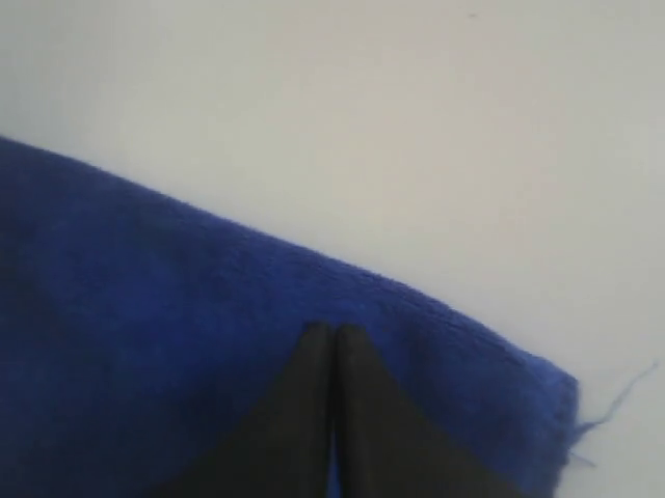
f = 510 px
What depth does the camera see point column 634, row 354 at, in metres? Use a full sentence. Measured from the camera, point column 634, row 354 is 0.13 m away.
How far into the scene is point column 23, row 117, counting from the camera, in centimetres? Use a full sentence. Measured from the camera, point column 23, row 117 is 16 cm away.
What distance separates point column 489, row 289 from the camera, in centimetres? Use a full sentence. Looking through the camera, point column 489, row 289 is about 14 cm away.
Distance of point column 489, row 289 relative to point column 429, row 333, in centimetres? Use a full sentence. As the crow flies, point column 429, row 333 to point column 489, row 289 is 2 cm.
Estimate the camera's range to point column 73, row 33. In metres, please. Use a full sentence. The distance between the lens and point column 73, row 33 is 0.16 m.
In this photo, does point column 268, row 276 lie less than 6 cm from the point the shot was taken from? No.
